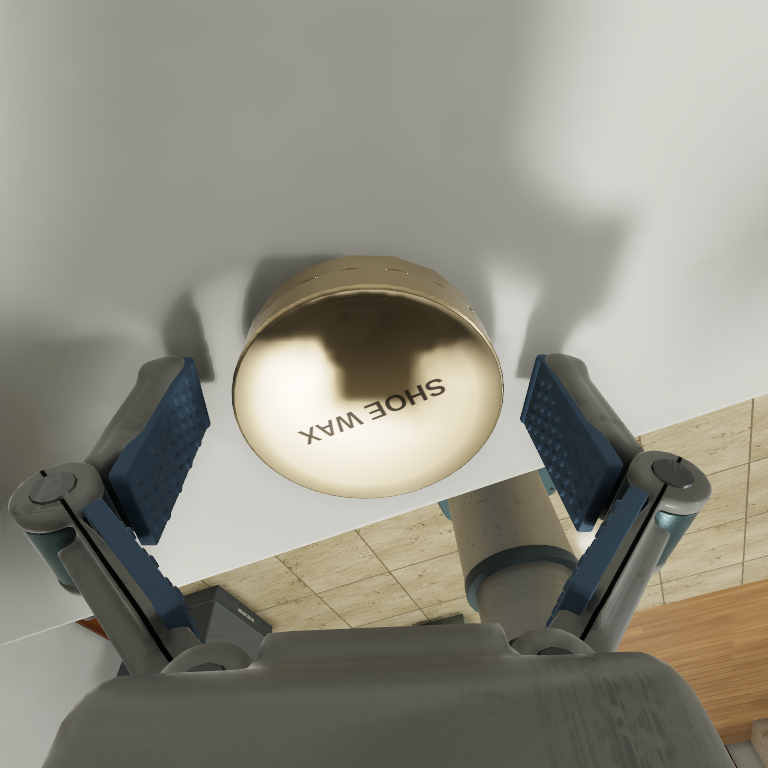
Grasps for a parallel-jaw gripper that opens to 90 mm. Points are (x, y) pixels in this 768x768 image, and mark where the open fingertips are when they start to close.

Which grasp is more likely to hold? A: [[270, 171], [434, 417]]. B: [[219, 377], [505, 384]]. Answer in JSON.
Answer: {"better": "B", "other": "finger_hits_object"}

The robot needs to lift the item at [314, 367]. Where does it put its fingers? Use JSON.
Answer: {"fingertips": [[218, 380], [509, 369]]}

